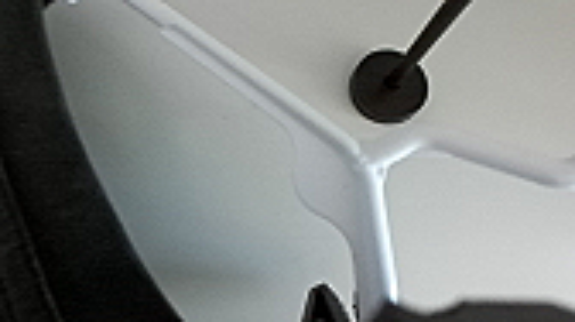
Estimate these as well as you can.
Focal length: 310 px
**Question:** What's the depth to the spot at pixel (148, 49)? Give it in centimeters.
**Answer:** Close to 15.4 cm.

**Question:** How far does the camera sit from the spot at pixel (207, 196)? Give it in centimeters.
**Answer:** It's roughly 14.3 cm from the lens.

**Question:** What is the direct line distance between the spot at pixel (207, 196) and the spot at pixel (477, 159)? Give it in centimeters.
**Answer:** They're about 12.8 cm apart.

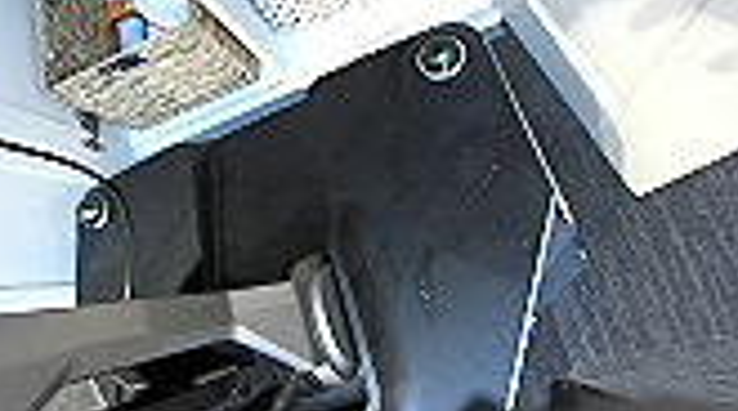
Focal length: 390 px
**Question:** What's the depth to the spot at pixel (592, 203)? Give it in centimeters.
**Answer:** Close to 64.2 cm.

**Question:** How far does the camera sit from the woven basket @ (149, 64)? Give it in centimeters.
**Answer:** It's roughly 63.3 cm from the lens.

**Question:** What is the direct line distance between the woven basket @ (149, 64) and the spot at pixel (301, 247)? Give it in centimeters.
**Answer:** They're about 42.4 cm apart.

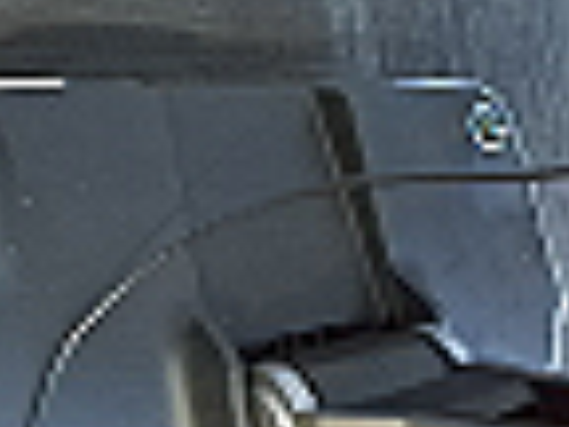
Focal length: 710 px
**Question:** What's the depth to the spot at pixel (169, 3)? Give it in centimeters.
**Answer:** Close to 91.5 cm.

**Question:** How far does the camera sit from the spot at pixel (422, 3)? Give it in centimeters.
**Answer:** It's roughly 114.4 cm from the lens.

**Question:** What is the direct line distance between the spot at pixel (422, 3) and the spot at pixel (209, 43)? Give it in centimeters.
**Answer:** They're about 40.6 cm apart.

